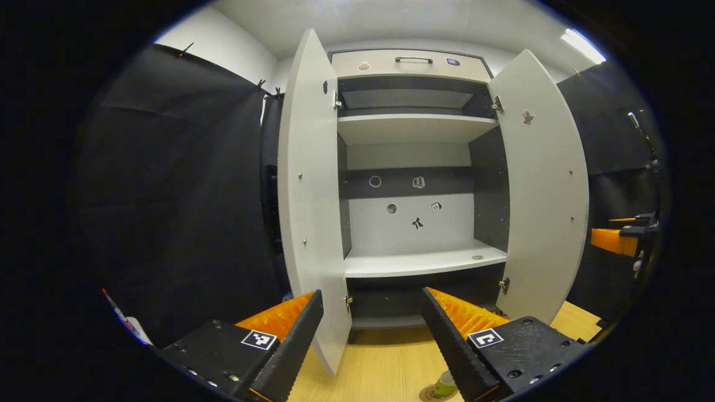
Question: Need to know if pixel [495, 292] is further from the camera than pixel [438, 201]. Yes or no?
Answer: no

Question: Along the viewing direction, how far away is pixel [492, 183] in centimetres?
Answer: 50.1

Question: Distance of pixel [369, 137] from the lens in centimetres?
Answer: 61.6

